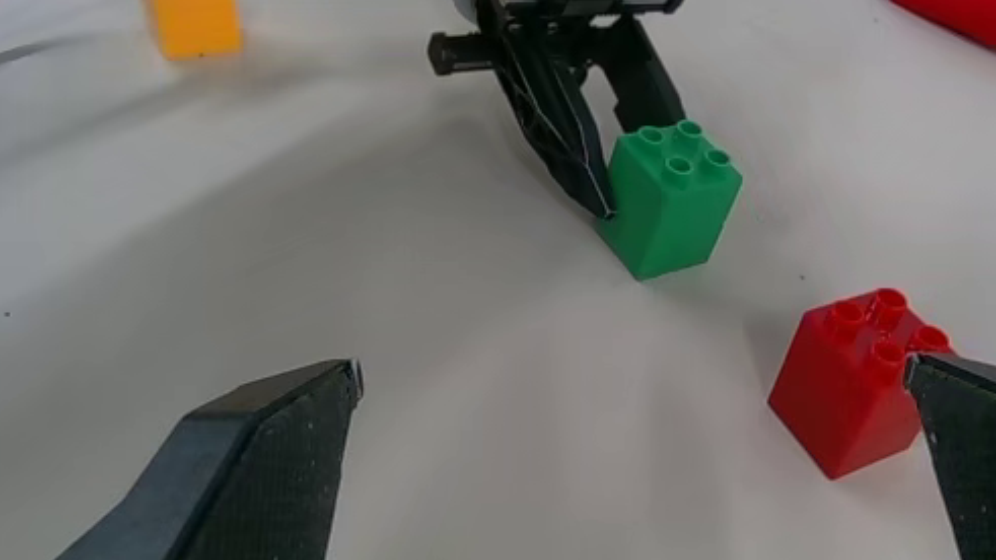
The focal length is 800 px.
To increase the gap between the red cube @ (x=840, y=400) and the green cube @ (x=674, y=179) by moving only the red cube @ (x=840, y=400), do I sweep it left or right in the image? Right.
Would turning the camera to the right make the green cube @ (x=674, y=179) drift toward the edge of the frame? No.
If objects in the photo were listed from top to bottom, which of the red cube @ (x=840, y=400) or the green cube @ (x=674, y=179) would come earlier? The green cube.
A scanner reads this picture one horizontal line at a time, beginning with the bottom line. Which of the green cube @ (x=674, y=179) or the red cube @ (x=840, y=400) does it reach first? The red cube.
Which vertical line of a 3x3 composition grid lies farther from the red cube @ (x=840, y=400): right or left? Left.
